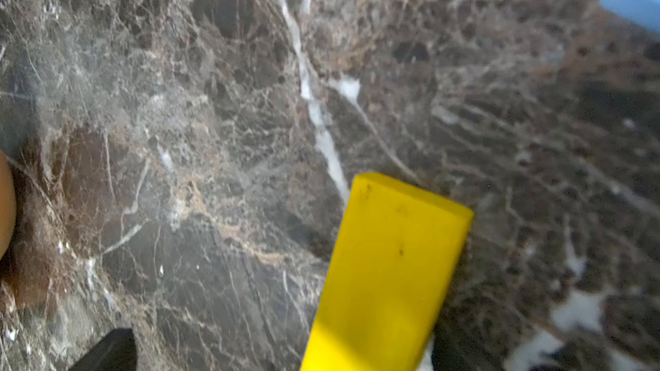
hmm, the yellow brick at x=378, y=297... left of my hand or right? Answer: Right, I think.
